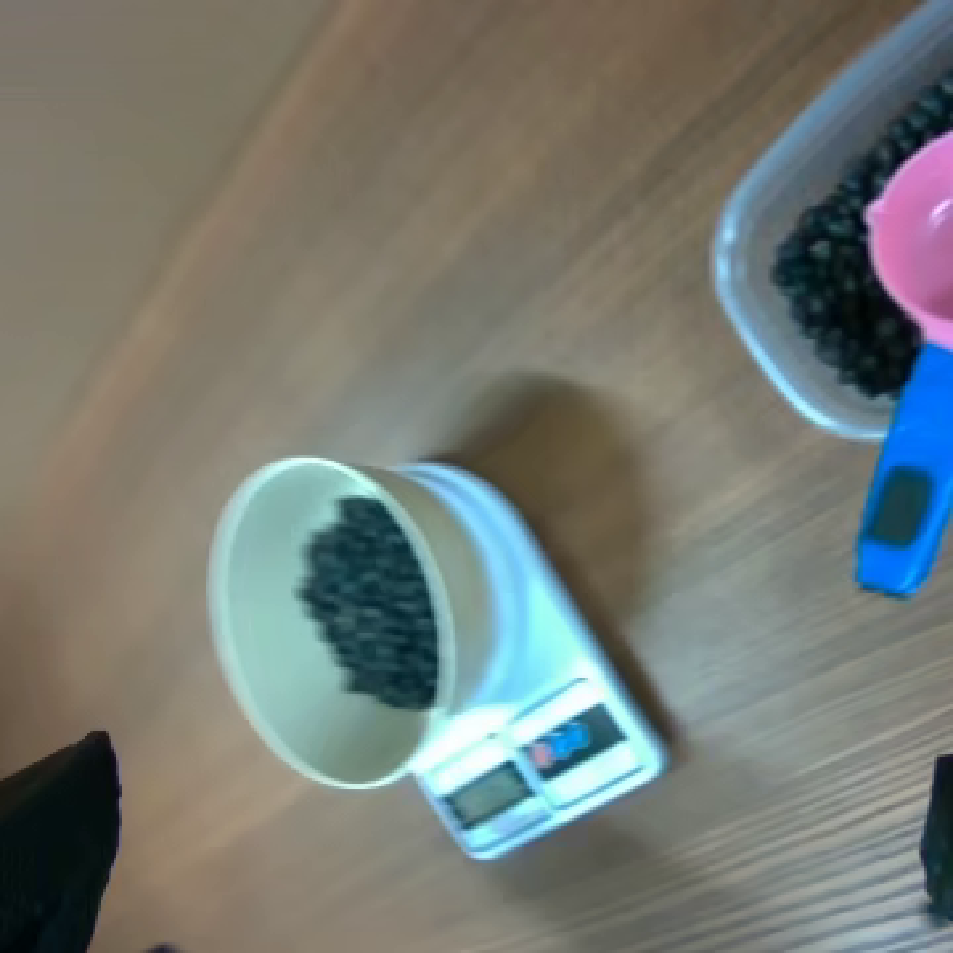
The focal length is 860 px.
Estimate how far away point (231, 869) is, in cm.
67.3
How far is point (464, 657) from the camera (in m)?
0.394
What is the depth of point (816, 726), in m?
0.398
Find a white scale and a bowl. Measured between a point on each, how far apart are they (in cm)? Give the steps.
White scale: pixel (549, 750), depth: about 46.0 cm
Bowl: pixel (348, 739), depth: about 46.4 cm
Gap in the image plane: about 10.9 cm
Depth gap = 46.4 - 46.0 = 0.4 cm
Straight-line distance = sqrt(gap in the image plane^2 + depth gap^2) = sqrt(10.9^2 + 0.4^2) = 10.9 cm
